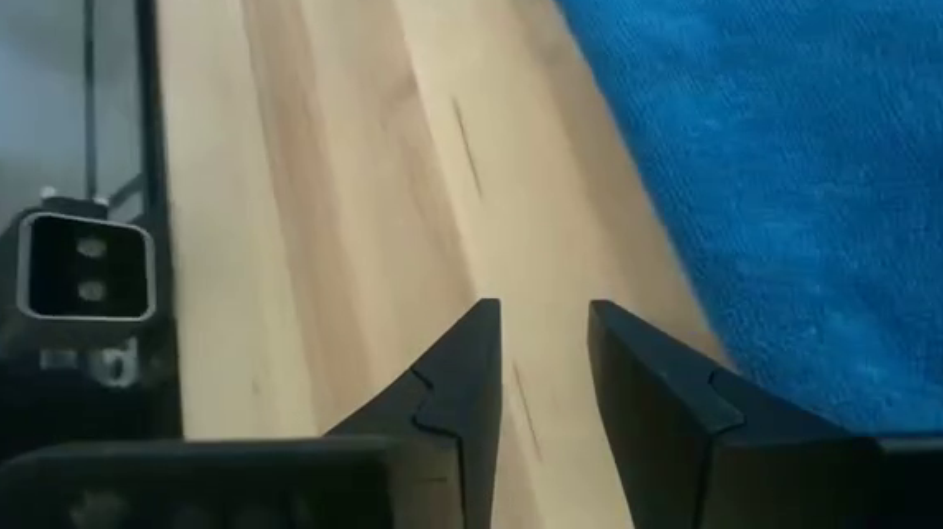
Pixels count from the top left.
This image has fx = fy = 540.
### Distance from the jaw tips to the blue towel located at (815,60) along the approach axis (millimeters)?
39

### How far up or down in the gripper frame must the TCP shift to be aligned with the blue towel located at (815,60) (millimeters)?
50 up

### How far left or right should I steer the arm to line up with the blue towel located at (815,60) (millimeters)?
64 to the right

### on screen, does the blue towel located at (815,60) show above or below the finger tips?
above

